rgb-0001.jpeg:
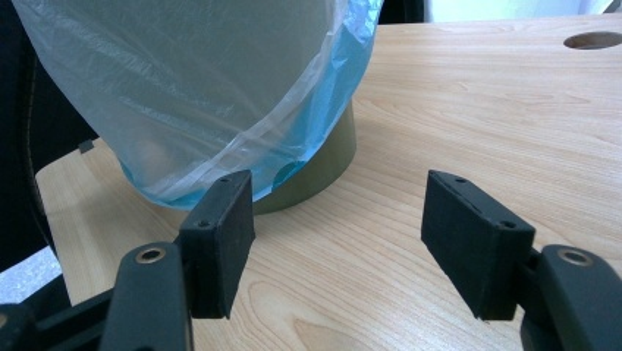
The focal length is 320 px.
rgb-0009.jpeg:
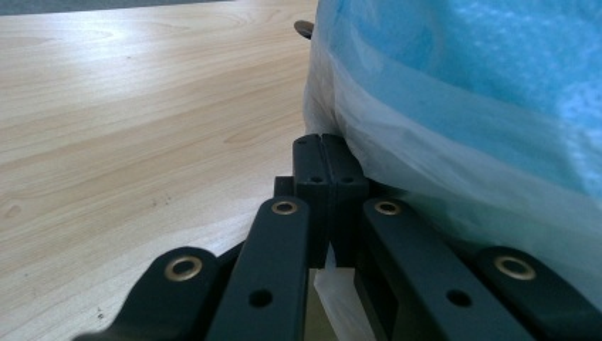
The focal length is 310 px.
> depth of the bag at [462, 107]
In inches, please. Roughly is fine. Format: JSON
{"result_in": 3}
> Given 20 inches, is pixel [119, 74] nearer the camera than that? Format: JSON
{"result": true}
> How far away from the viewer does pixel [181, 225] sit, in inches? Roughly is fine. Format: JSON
{"result_in": 9}
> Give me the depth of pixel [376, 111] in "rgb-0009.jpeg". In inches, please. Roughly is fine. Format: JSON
{"result_in": 4}
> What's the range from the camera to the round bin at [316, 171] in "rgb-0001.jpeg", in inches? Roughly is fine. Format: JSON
{"result_in": 10}
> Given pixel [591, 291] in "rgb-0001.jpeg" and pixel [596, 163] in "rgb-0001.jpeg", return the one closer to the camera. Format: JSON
{"result": "pixel [591, 291] in \"rgb-0001.jpeg\""}
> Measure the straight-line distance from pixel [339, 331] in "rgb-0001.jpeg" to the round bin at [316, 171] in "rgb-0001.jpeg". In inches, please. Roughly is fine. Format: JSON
{"result_in": 5}
